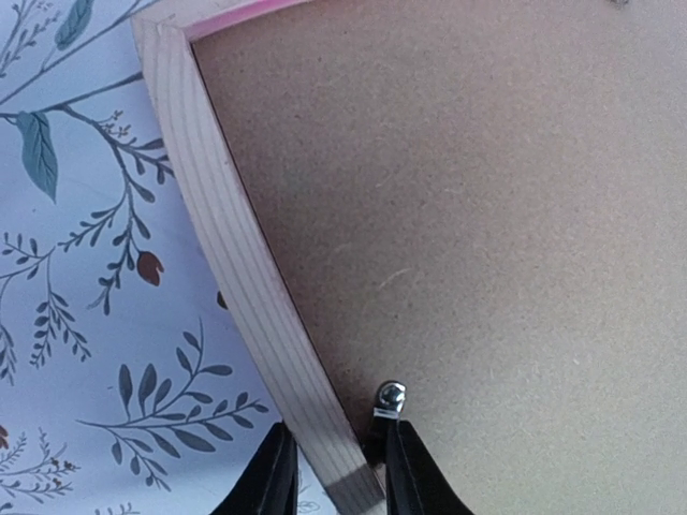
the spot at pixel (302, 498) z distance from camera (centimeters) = 10.4
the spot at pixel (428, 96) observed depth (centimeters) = 10.4
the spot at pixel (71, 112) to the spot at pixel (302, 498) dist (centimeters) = 15.2
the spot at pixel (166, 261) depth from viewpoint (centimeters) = 9.9
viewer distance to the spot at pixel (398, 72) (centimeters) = 10.3
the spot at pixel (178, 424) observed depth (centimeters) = 9.9
